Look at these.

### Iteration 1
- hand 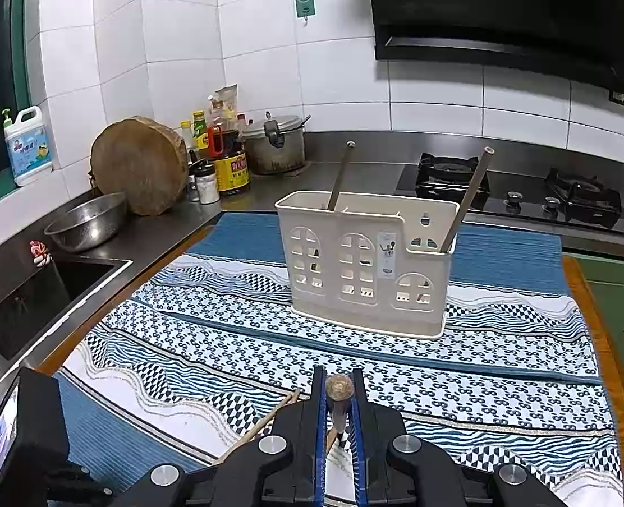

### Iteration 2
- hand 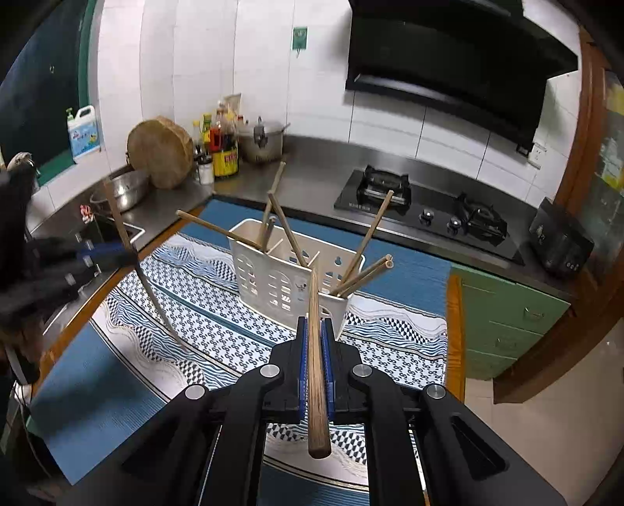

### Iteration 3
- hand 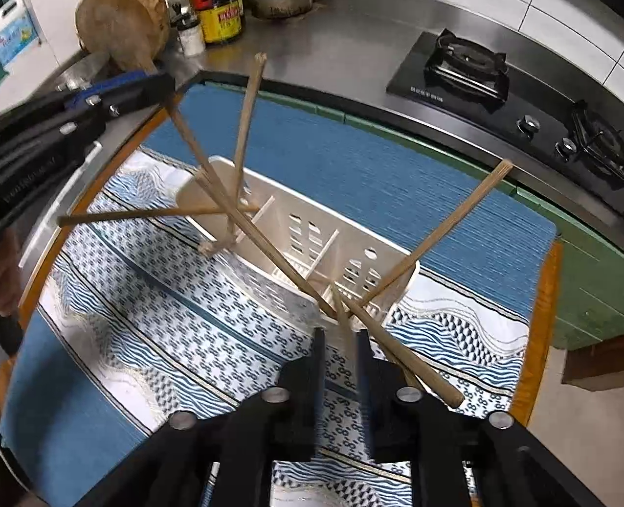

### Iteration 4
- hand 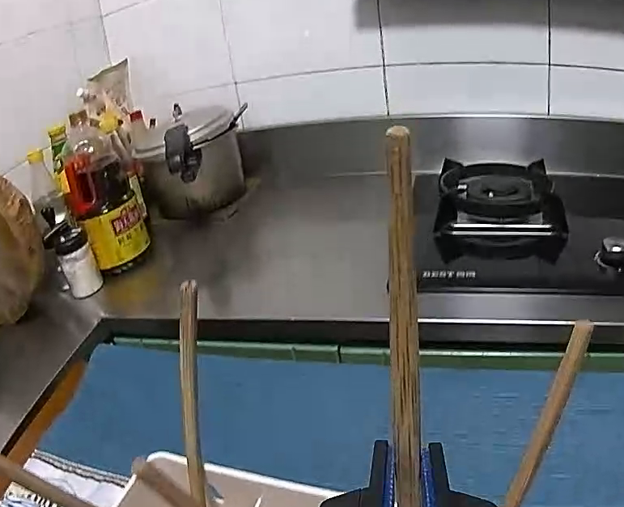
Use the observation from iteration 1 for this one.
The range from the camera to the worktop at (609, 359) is 29 cm.
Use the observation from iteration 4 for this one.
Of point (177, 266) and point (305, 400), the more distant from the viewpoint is point (177, 266).
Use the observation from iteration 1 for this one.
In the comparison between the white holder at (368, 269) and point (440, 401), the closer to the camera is point (440, 401).
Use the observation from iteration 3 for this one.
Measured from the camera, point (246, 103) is 19 cm away.
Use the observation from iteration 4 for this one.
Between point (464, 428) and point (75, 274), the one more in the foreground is point (464, 428).
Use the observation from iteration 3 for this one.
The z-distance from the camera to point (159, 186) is 42 cm.
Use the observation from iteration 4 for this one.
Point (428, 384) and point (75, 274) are 64 cm apart.
